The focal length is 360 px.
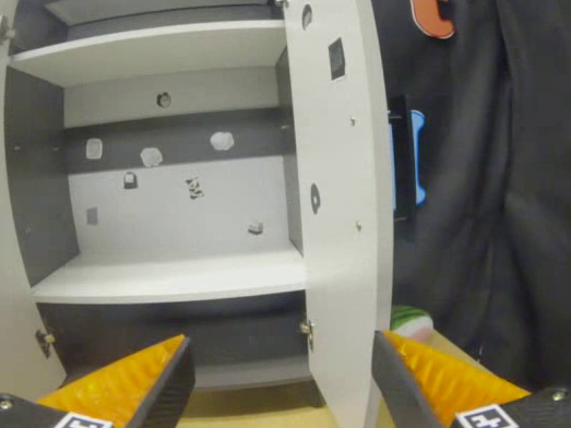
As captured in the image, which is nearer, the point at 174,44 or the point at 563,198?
the point at 174,44

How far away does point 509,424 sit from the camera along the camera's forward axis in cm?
6.5

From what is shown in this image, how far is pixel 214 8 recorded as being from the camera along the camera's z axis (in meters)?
0.655

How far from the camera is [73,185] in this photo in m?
0.683

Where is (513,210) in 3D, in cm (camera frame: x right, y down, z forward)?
(75.8, -0.4, 98.9)

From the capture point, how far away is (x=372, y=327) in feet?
0.952

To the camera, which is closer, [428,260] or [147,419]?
[147,419]

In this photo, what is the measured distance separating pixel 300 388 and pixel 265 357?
0.103m

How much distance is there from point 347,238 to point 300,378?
0.418 metres

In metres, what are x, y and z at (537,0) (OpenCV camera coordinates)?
(0.854, -0.784, 0.725)

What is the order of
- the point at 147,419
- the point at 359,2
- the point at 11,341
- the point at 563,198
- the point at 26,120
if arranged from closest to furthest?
the point at 147,419, the point at 359,2, the point at 11,341, the point at 26,120, the point at 563,198

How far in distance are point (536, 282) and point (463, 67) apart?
2.701 ft

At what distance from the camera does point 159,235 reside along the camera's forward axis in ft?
2.470

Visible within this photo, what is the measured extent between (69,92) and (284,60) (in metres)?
0.486

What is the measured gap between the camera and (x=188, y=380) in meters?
0.134

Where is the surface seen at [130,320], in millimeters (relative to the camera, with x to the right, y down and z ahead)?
(-375, 300, 763)

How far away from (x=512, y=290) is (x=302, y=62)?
113.2 centimetres

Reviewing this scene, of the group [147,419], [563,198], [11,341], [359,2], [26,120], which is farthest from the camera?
[563,198]

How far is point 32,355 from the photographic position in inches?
16.47

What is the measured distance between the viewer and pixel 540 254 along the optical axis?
90.8cm

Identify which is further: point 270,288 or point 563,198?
point 563,198

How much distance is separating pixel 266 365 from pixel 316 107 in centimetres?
54.7

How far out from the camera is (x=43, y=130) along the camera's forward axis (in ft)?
1.793
